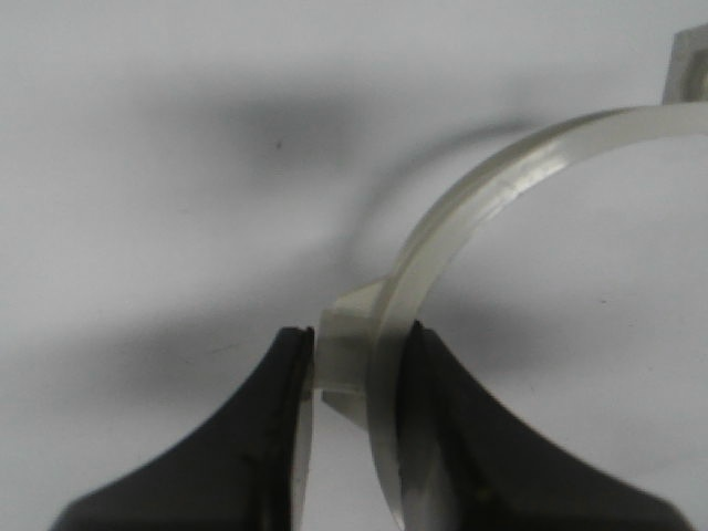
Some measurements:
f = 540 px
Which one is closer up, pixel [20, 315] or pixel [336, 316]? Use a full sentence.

When pixel [20, 315] and pixel [336, 316] are compared by distance to the camera, the closer is pixel [336, 316].

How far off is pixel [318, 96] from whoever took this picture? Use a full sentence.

The camera sees pixel [318, 96] at a depth of 16.5 cm.

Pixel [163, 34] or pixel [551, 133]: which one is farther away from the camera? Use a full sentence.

Of pixel [163, 34] and pixel [551, 133], the more distant from the viewpoint is pixel [163, 34].

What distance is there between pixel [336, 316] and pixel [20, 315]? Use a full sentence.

The straight-line distance between pixel [336, 316] and pixel [20, 315] is 9.5 cm.

